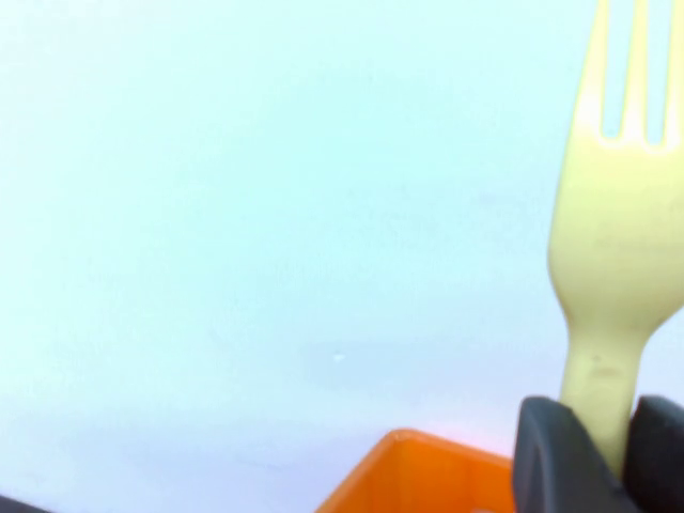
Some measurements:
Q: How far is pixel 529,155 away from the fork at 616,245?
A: 5.7 in
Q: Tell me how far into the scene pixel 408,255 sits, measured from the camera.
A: 10.8 in
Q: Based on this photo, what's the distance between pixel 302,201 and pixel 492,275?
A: 3.4 in
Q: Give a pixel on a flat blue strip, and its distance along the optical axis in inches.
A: can't see any flat blue strip
